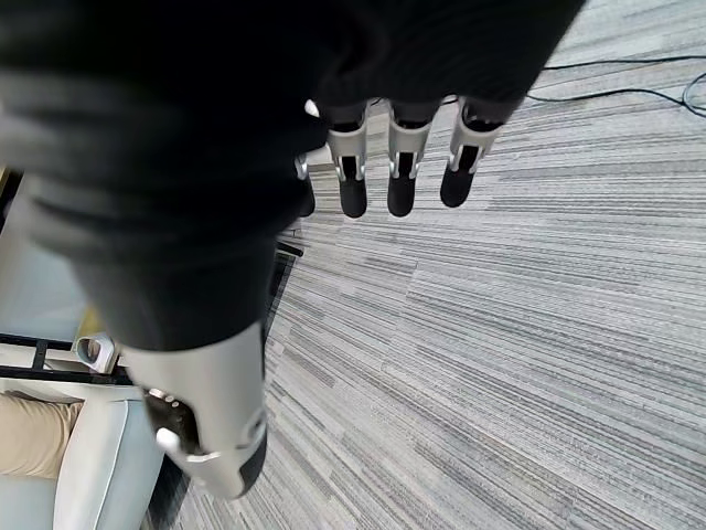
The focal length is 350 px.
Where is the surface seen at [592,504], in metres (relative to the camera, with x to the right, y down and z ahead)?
(0.374, 0.325, 0.502)

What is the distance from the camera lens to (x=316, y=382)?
40.50 inches

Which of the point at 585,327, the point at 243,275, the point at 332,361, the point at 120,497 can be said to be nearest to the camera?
the point at 243,275

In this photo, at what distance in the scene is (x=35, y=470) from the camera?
1394mm

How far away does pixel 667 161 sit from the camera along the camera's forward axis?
55.5cm

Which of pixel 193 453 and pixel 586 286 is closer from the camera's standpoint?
pixel 193 453

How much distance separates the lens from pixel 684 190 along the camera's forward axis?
0.530 m

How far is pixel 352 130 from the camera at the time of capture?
0.121 m

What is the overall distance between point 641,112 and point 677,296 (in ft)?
1.103

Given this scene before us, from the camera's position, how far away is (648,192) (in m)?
0.566

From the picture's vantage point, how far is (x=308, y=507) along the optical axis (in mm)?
913

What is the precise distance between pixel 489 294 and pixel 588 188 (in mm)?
258

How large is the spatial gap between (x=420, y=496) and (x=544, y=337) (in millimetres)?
397

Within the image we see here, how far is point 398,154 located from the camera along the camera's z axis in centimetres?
15.3

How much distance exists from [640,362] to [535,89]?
60.3cm

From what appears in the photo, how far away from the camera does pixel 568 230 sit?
64.1 cm

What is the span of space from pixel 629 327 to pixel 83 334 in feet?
4.610

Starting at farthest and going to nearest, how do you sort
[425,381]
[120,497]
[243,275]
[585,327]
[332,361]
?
[120,497]
[332,361]
[425,381]
[585,327]
[243,275]

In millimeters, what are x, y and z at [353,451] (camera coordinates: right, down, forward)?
(41, 419, 858)

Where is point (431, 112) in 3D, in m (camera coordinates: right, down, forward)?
(0.032, -0.057, 0.118)

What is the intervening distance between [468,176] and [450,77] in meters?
0.100

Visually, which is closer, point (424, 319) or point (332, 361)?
point (424, 319)

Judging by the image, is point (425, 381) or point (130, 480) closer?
point (425, 381)
